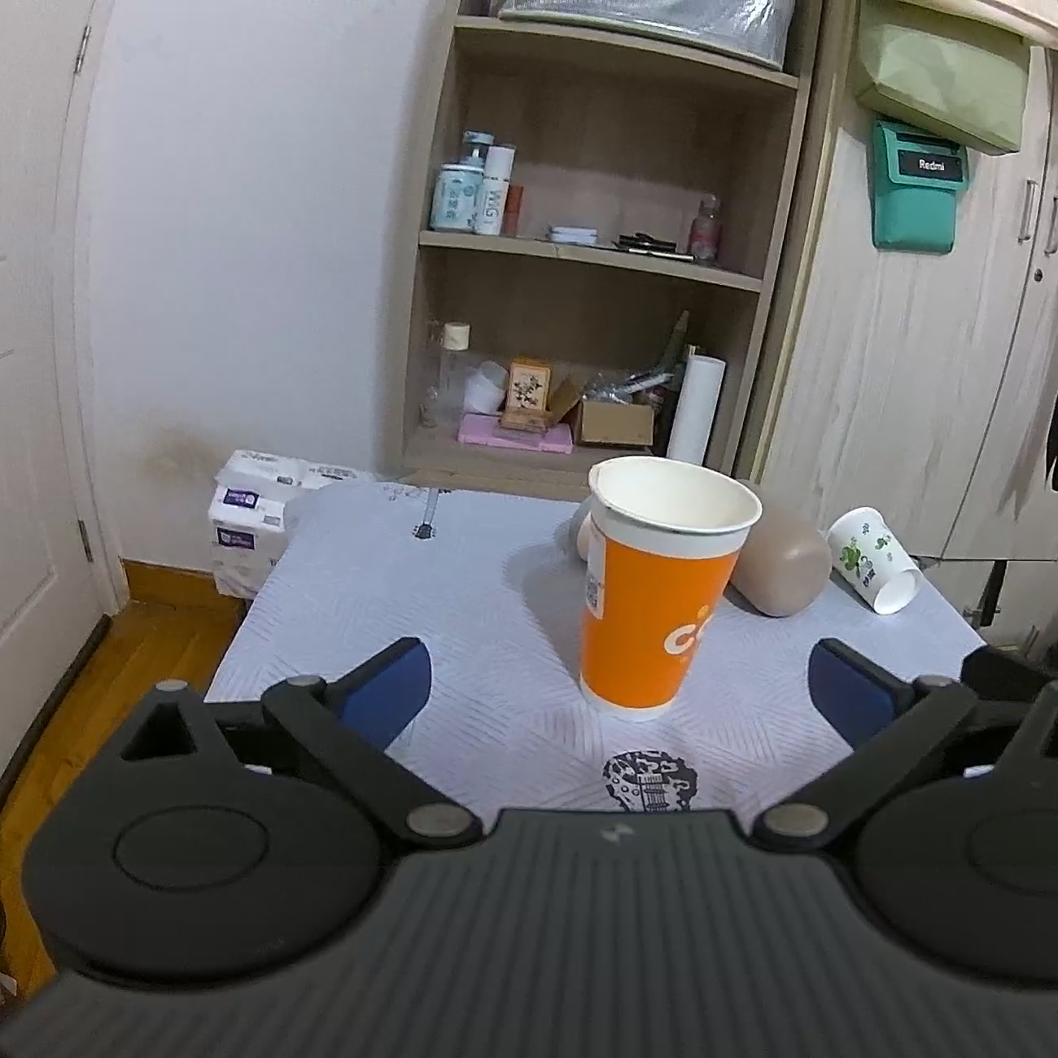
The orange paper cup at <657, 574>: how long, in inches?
My estimate is 5.9 in.

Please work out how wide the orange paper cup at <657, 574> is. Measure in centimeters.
Around 7.3 cm, I'd say.

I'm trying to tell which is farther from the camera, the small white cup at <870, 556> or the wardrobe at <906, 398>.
My answer is the wardrobe.

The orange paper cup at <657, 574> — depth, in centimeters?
It's about 29.2 cm away.

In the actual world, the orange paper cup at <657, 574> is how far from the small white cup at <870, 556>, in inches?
Just about 11.4 in.

